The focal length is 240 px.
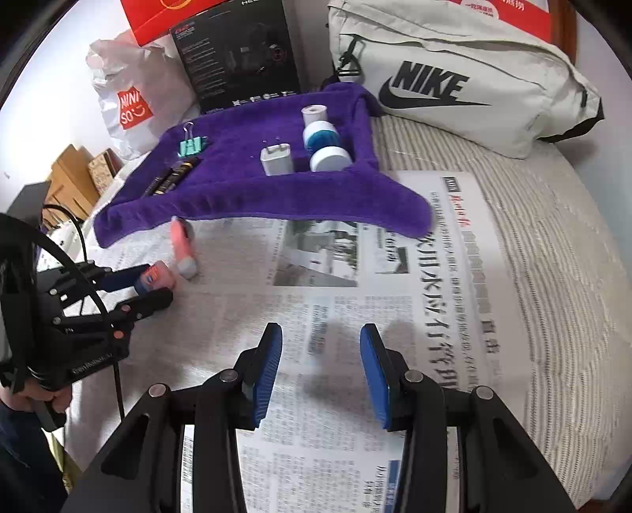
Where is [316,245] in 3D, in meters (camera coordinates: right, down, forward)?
(-0.004, -0.017, 0.185)

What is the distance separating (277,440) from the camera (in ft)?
0.37

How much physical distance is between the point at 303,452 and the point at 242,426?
7.1 centimetres

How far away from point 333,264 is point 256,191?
87 mm

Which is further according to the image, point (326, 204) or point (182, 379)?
point (326, 204)

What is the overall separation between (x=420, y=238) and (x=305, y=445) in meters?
0.16

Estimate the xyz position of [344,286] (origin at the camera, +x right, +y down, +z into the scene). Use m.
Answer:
(0.015, 0.012, 0.163)

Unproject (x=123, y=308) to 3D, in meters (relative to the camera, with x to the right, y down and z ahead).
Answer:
(-0.143, 0.029, 0.131)

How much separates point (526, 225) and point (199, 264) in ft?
1.00

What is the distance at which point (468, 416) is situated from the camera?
6.0 cm

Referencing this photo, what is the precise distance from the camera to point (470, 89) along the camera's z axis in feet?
0.58

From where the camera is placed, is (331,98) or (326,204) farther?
(331,98)

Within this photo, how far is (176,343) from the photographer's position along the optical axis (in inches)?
6.08

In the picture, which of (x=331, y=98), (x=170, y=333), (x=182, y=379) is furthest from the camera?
(x=331, y=98)

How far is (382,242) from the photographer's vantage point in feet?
0.58

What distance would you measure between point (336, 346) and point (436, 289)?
0.249 ft

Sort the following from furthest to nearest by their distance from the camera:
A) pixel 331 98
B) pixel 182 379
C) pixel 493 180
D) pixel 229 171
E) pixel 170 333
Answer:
pixel 331 98
pixel 229 171
pixel 493 180
pixel 170 333
pixel 182 379

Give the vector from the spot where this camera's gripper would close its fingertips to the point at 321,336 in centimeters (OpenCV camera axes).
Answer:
(-0.1, 0.5, 1.7)

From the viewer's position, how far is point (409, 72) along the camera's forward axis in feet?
0.67

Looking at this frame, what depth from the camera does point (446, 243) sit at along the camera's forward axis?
16.4 cm

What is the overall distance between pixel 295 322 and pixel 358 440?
0.276 feet

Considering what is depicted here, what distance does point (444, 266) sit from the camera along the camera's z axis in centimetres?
15.6

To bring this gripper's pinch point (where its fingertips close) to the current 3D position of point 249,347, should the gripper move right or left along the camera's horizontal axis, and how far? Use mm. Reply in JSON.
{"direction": "left", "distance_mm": 48}

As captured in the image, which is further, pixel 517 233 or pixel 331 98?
pixel 331 98

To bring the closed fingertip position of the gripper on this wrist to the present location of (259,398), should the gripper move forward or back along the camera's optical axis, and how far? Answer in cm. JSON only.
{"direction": "back", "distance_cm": 5.7}

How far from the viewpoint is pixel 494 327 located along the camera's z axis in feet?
0.41

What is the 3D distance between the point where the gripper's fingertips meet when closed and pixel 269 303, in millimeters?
53
